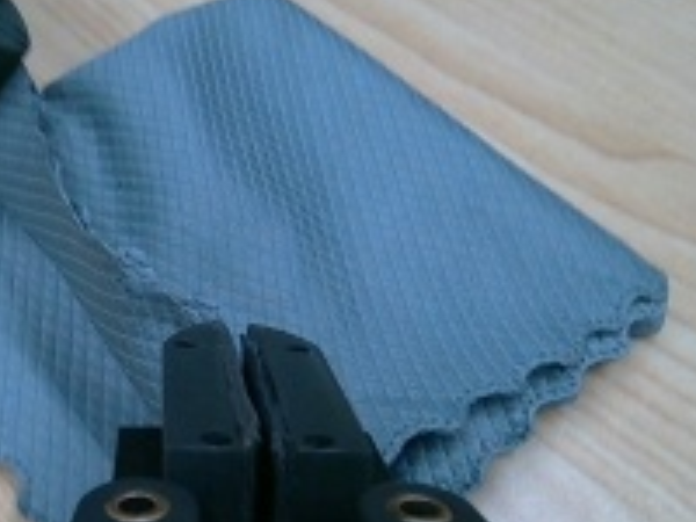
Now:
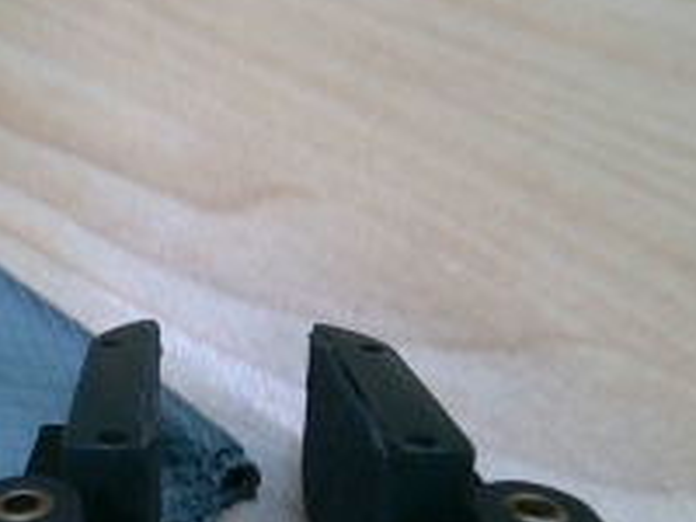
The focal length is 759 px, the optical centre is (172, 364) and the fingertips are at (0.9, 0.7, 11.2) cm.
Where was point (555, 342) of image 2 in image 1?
out of view
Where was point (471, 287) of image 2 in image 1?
out of view
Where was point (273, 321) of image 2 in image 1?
[662, 238]
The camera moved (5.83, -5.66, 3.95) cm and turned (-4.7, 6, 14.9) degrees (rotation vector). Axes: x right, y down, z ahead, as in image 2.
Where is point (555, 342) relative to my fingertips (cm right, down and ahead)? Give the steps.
Same point in image 1: out of view, so can't triangulate
Depth by eye ≈ 12.0 cm
Right of the camera = (x - centre x) · depth / focal length = (555 - 172) · 12.0 / 759 = 6.1 cm
Down from the camera = (y - centre y) · depth / focal length = (342 - 364) · 12.0 / 759 = -0.3 cm
Offset = (right, down, depth) - fingertips = (6.1, -0.3, 12.0) - (0.9, 0.7, 11.2) = (5.2, -1.0, 0.8) cm
Would closing now pinch that exact spot? no
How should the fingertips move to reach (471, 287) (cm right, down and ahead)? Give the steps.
Same point in image 1: out of view, so can't triangulate
Depth by eye ≈ 12.6 cm
Right of the camera = (x - centre x) · depth / focal length = (471 - 172) · 12.6 / 759 = 5.0 cm
Down from the camera = (y - centre y) · depth / focal length = (287 - 364) · 12.6 / 759 = -1.3 cm
Offset = (right, down, depth) - fingertips = (5.0, -1.3, 12.6) - (0.9, 0.7, 11.2) = (4.1, -2.0, 1.4) cm
Would closing now pinch that exact spot? no
